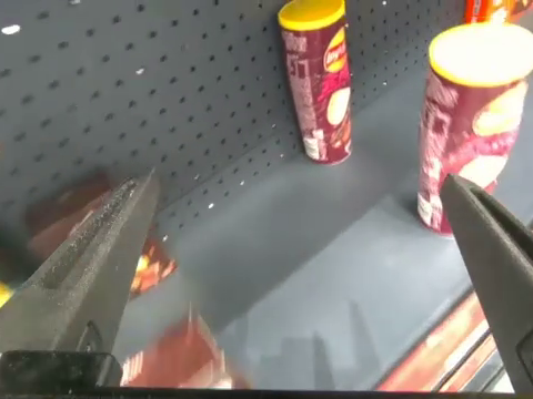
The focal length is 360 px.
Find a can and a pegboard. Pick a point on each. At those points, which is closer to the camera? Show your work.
Can: at (311, 18), depth ≈ 36.0 cm
Pegboard: at (72, 88), depth ≈ 32.6 cm
Depths: 32.6 < 36.0
Closer to the camera: pegboard
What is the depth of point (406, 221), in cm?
42.5
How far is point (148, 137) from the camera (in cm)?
39.3
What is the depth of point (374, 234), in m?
0.422
